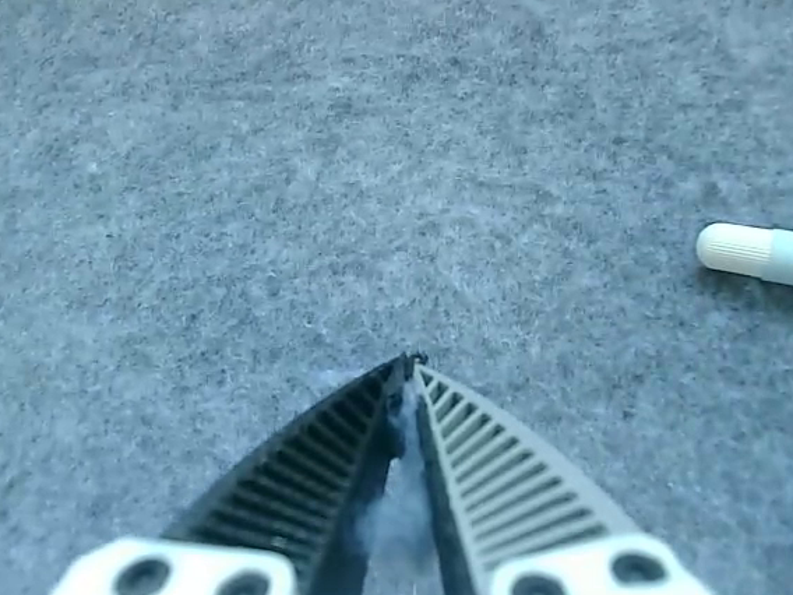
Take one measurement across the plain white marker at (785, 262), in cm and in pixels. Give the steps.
Actual span ≈ 1.3 cm
Opposite edges: (782, 284), (791, 231)
Span in pixels = √((791 − 782)² + (284 − 231)²) = 54 px
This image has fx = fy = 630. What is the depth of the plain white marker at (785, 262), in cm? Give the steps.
Distance = focal length × actual span / span in pixels = 630 × 1.3 / 54 = 15.2 cm
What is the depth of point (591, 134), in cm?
17.6
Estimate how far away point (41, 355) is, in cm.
19.0
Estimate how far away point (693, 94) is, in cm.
17.4
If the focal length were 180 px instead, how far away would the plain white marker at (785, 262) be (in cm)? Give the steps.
Distance = focal length × actual span / span in pixels = 180 × 1.3 / 54 = 4.3 cm
